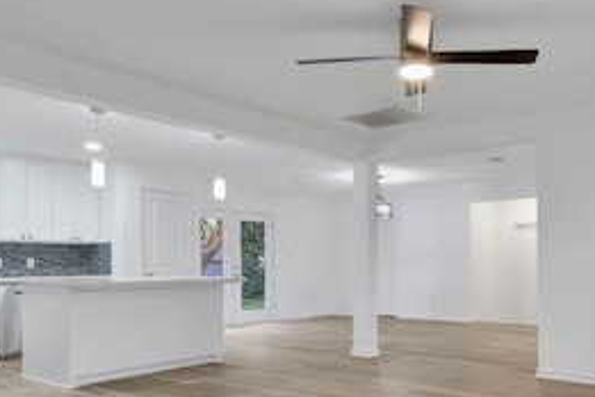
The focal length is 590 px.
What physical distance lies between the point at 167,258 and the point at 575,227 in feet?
20.4

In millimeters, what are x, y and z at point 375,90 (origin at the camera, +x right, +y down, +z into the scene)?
(700, -897, 5041)

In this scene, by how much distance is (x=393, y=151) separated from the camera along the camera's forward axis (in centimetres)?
682

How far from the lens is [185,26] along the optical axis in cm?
389

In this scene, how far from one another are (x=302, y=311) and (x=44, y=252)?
4.69 m

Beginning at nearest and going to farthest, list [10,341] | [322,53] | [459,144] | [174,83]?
[322,53] < [174,83] < [459,144] < [10,341]

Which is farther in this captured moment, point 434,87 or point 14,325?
point 14,325

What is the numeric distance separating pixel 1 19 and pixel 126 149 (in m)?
4.22

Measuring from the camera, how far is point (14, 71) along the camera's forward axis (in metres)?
4.31

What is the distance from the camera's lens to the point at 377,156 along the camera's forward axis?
23.0 ft

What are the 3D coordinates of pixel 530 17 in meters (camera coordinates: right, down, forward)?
(1.39, -1.06, 3.39)

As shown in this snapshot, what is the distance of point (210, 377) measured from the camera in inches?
226

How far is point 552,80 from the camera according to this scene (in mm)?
4527

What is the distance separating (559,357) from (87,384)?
432 cm

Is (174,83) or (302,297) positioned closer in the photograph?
(174,83)

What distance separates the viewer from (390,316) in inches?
448

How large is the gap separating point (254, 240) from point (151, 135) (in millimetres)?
4226

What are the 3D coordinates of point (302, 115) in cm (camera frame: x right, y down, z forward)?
(10, -80, 603)

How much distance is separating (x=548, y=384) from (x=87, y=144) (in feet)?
18.7

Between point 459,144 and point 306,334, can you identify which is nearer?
point 459,144

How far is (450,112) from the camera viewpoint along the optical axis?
18.7 ft

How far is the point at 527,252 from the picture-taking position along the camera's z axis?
992 centimetres

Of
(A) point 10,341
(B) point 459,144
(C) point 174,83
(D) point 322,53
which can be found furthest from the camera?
(A) point 10,341
